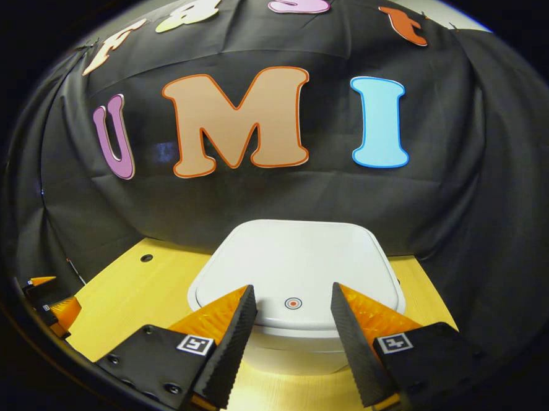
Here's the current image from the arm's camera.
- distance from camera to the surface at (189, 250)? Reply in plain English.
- From the viewpoint of this photo, the surface at (189, 250) is 0.665 metres away.
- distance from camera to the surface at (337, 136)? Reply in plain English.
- From the viewpoint of this photo, the surface at (337, 136) is 0.446 metres away.
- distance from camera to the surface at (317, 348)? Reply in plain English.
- From the viewpoint of this photo, the surface at (317, 348) is 0.126 metres away.
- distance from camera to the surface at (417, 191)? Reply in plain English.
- From the viewpoint of this photo, the surface at (417, 191) is 0.443 metres away.
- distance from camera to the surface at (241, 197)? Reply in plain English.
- From the viewpoint of this photo, the surface at (241, 197) is 0.529 metres away.
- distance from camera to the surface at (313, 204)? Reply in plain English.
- From the viewpoint of this photo, the surface at (313, 204) is 0.518 metres away.
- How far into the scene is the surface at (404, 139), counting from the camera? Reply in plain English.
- The surface at (404, 139) lies at roughly 0.413 metres from the camera.
